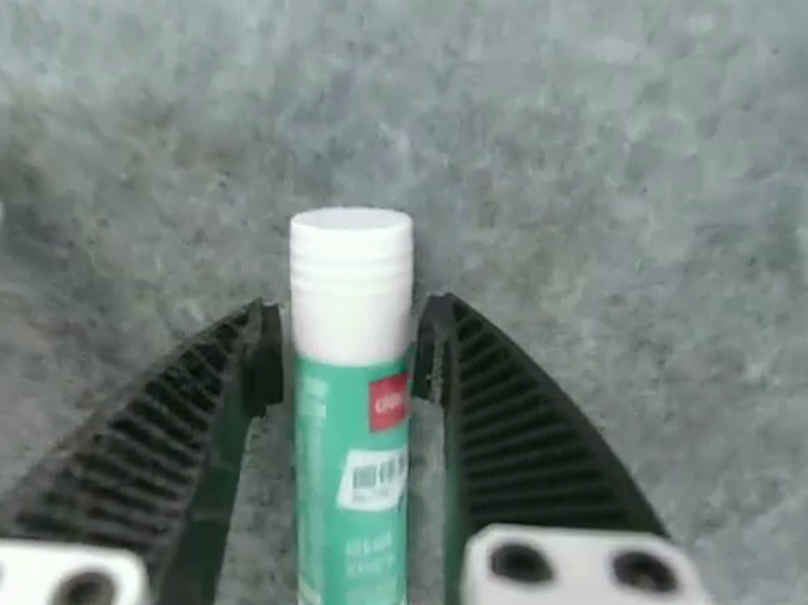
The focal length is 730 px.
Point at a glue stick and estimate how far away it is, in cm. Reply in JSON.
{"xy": [351, 398], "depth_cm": 11.8}
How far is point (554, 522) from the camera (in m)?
0.083
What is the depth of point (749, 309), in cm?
12.6
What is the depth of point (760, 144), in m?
0.121
